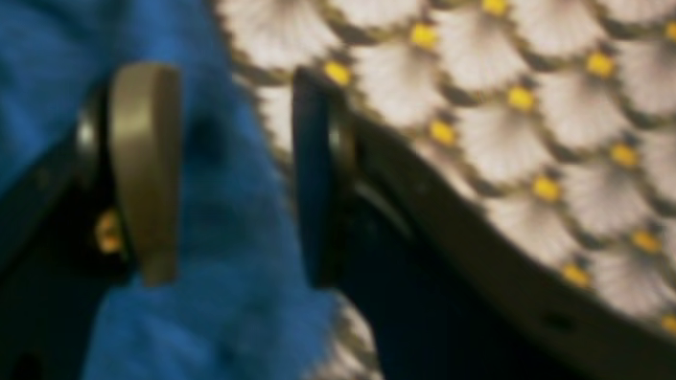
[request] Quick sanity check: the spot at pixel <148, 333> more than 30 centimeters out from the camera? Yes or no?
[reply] no
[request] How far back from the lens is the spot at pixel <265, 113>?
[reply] I'd say 14.0 centimeters.
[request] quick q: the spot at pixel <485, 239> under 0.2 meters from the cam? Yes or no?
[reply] yes
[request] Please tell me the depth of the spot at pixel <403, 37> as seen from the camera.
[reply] 15.0 centimeters from the camera.
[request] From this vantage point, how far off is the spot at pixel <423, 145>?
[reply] It's about 15.8 centimeters away.
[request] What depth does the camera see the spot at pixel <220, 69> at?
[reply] Estimated at 13.4 centimeters.
